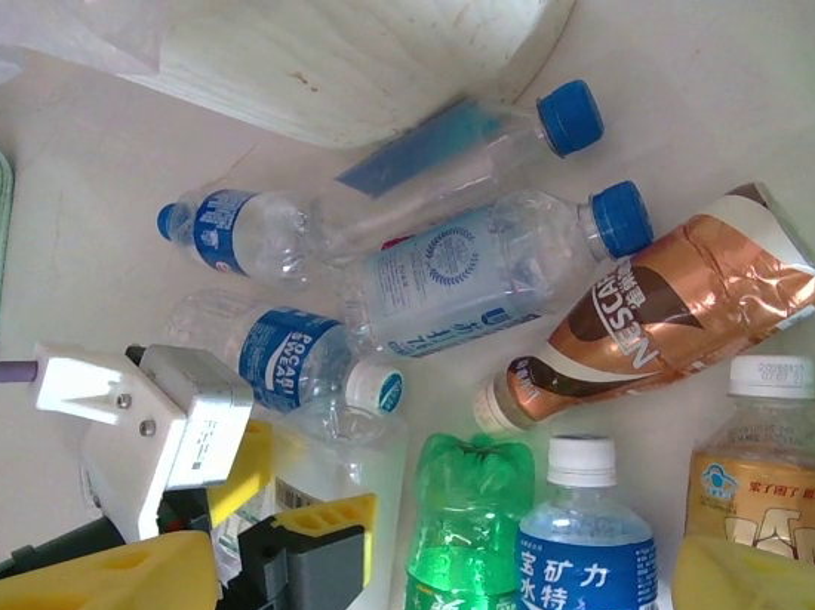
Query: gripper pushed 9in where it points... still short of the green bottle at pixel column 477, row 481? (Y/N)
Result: N
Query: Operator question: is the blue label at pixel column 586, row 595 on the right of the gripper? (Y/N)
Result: Y
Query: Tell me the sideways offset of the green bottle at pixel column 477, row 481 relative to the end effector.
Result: 0.7in right, roughly.
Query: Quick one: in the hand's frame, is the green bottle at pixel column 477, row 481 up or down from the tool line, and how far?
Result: It's 4.3in down in the gripper's frame.
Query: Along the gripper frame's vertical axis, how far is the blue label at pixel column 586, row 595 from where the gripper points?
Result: The gripper should go 4.9in down.
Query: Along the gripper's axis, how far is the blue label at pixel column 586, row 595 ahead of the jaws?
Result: The blue label at pixel column 586, row 595 is 4.0in ahead.
